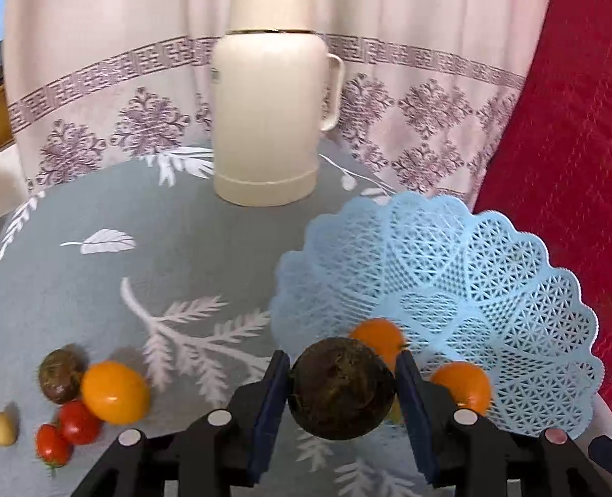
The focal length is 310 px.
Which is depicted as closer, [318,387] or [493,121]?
[318,387]

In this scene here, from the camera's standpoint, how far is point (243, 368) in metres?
0.18

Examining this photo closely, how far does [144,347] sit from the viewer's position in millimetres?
190

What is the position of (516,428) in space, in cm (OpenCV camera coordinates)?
(12.2, 10.3, 12.8)

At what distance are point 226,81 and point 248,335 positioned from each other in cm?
22.8

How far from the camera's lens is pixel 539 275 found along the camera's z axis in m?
0.19

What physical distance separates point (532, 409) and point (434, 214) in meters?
0.17

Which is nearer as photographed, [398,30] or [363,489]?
[363,489]

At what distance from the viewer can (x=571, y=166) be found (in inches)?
24.84

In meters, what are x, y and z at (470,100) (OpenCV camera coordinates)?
(0.422, -0.411, 0.682)

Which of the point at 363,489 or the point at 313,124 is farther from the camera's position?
the point at 313,124

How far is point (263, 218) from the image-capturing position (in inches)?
12.22

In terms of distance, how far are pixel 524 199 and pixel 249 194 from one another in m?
0.89

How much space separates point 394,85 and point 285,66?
469 mm

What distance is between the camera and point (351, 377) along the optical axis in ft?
0.33

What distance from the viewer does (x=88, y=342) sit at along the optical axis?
0.614 ft

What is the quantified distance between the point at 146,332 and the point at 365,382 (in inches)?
6.70

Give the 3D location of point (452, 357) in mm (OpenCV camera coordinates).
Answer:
(99, 74, 186)

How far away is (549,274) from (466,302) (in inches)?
2.90

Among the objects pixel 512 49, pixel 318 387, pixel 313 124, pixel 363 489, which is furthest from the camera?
pixel 512 49

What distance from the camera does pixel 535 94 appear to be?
704mm

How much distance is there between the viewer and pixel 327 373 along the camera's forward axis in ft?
0.33

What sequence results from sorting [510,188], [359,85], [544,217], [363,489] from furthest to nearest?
[510,188], [544,217], [359,85], [363,489]
